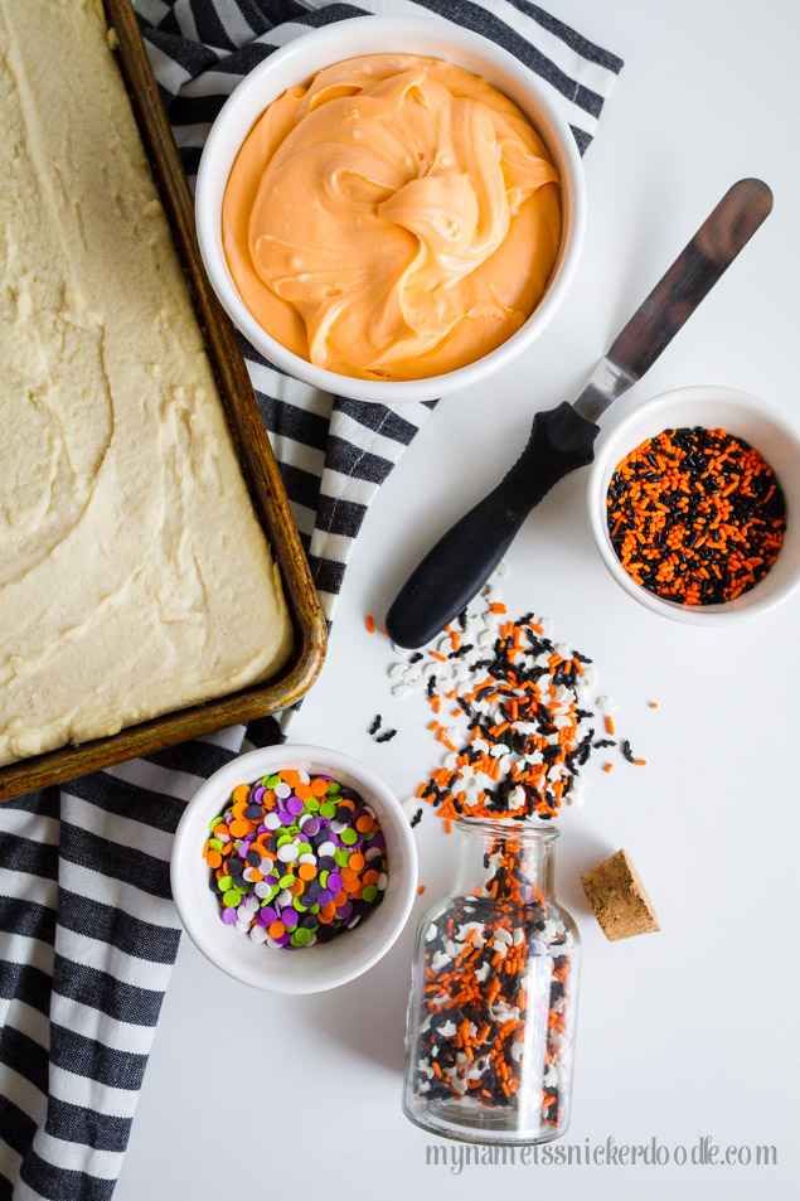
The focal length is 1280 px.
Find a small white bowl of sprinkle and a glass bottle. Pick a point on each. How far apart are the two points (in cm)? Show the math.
Small white bowl of sprinkle: at (295, 870), depth ~ 49.5 cm
Glass bottle: at (494, 994), depth ~ 48.9 cm
Gap across the image ~ 8.9 cm
Depth gap = 49.5 - 48.9 = 0.6 cm
Total distance = sqrt(gap across the image**2 + depth gap**2) = sqrt(8.9**2 + 0.6**2) = 8.9 cm
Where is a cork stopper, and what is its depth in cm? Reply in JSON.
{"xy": [619, 899], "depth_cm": 50.8}
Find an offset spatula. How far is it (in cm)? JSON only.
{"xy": [571, 425], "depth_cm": 49.8}
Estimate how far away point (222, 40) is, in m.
0.51
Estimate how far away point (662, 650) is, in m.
0.53
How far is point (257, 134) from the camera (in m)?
0.44
